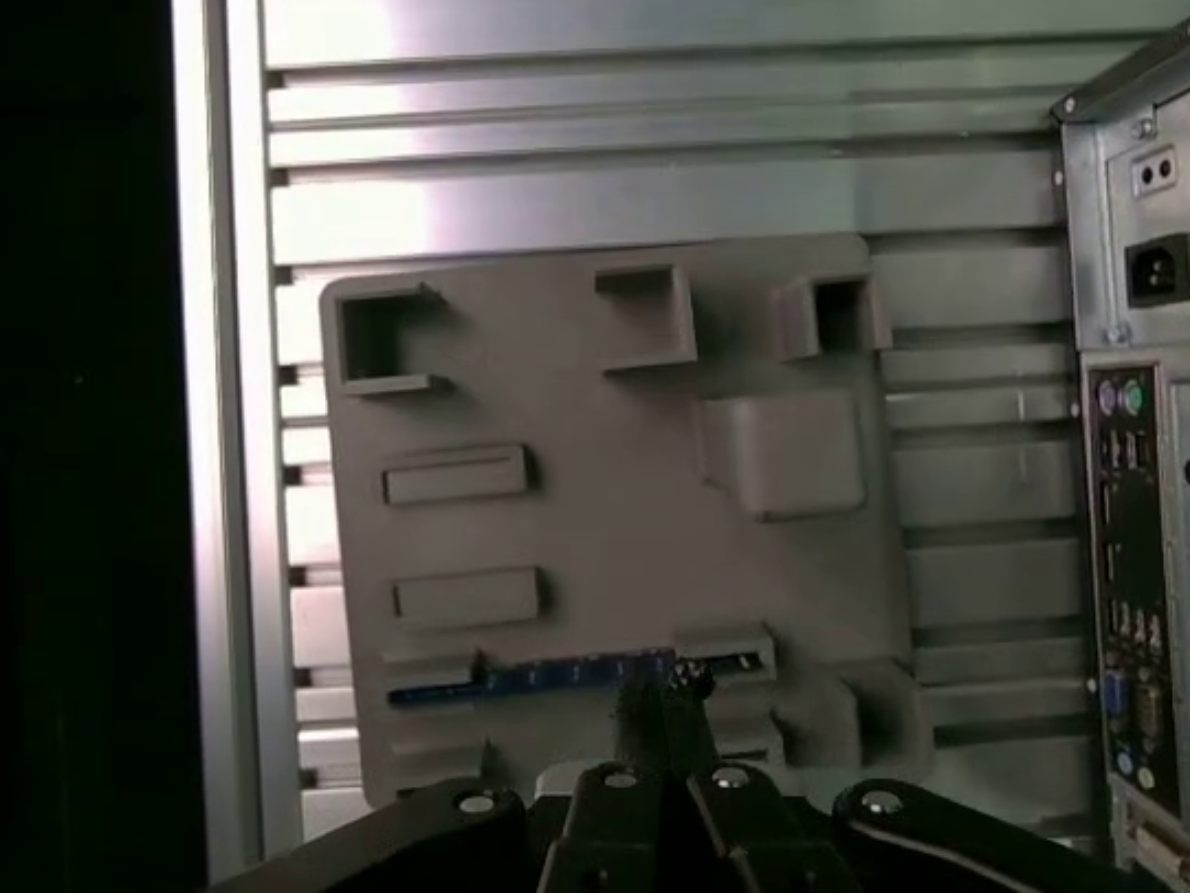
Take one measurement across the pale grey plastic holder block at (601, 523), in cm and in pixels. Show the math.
True size ≈ 21.6 cm
Endpoints: (342, 546), (892, 499)
Apparent size = √((892 − 342)² + (546 − 499)²) = 552 px
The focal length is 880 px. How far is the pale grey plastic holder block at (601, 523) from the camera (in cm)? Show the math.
Distance from the camera = focal length × true size / apparent size = 880 × 21.6 / 552 = 34.4 cm
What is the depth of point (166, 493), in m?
1.12
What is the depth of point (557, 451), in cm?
33.9
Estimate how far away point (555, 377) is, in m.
0.34
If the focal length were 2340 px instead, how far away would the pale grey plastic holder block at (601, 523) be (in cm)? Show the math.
Distance from the camera = focal length × true size / apparent size = 2340 × 21.6 / 552 = 91.6 cm
